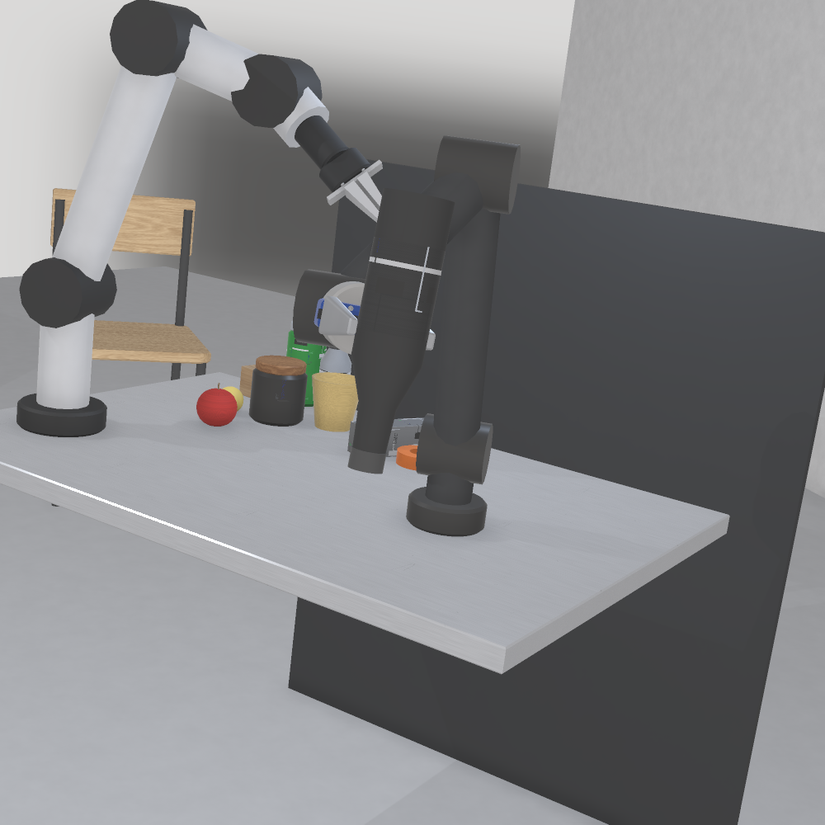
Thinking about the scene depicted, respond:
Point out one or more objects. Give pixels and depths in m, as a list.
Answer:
- bottle [395, 314]: 1.053 m
- cup [334, 401]: 2.015 m

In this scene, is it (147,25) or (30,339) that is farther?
(30,339)

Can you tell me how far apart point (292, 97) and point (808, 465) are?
3.360ft

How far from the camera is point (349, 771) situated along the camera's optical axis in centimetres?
247.9

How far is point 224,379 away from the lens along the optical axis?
228.9 centimetres

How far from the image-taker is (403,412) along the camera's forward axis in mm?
2525

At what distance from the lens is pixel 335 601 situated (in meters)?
1.424

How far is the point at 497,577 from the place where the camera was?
1504 mm

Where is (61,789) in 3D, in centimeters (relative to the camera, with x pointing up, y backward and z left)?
(-66.3, -230.1, 61.6)

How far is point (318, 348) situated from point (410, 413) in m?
0.419

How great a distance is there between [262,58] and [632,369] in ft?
2.871

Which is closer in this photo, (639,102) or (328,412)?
(328,412)

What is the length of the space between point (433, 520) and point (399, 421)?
367mm

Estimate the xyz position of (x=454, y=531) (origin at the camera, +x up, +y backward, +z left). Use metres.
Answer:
(-0.147, -1.617, -0.052)

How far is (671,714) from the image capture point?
2.305 metres

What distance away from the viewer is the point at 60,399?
184.2 centimetres

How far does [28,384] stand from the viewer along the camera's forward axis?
16.366 ft

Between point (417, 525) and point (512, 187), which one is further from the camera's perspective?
point (417, 525)
